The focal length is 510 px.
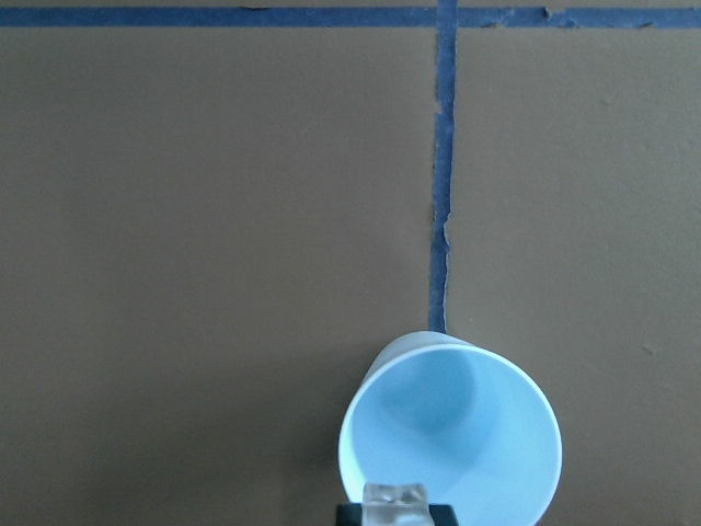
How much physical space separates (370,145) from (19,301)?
198 mm

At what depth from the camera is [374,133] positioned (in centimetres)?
25.2

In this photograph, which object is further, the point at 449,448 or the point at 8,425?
the point at 8,425

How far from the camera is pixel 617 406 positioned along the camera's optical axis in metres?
0.255

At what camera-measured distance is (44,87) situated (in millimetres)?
255

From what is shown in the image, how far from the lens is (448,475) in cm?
22.5

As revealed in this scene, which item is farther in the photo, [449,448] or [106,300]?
[106,300]

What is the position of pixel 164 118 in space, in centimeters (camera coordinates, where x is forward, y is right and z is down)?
(25.5, -9.4, -7.2)

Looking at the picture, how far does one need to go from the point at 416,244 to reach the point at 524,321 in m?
0.066

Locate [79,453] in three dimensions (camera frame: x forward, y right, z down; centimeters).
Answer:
(26.4, -14.2, 10.0)

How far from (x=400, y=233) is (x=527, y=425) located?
0.348 ft

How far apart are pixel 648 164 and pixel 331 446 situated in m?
0.212

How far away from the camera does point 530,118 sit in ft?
0.818

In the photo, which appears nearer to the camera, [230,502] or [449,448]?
[449,448]

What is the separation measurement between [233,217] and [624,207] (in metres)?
0.195

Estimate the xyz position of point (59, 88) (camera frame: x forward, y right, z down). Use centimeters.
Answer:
(25.5, -14.8, -8.8)

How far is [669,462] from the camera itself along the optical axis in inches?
10.04

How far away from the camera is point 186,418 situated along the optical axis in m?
0.262

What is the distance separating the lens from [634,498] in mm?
256

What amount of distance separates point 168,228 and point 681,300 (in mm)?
260

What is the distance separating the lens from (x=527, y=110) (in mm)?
249
